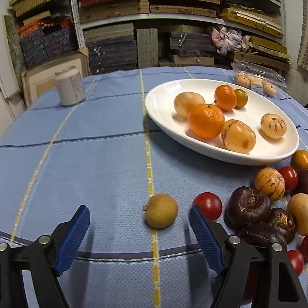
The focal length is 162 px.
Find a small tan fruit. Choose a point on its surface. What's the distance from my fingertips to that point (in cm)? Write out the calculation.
Where the fingertips would meet: pixel (140, 206), depth ≈ 13.1 cm
Small tan fruit: pixel (160, 214), depth ≈ 12.0 cm
Forward = object depth - fingertip depth = 12.0 - 13.1 = -1.1 cm
Right of the fingertips ≈ 1.6 cm
Down from the fingertips ≈ 0.3 cm
Total distance = √(forward² + right² + down²) = √((-1.1)² + 1.6² + 0.3²) = 2.0 cm
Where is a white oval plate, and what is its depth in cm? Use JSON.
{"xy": [205, 146], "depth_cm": 14.4}
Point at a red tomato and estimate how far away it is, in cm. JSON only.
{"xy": [208, 205], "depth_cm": 11.8}
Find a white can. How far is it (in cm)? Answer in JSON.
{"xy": [68, 86], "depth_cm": 30.6}
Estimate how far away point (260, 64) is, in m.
0.89
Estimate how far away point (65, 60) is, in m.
0.97
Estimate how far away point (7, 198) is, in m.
0.16
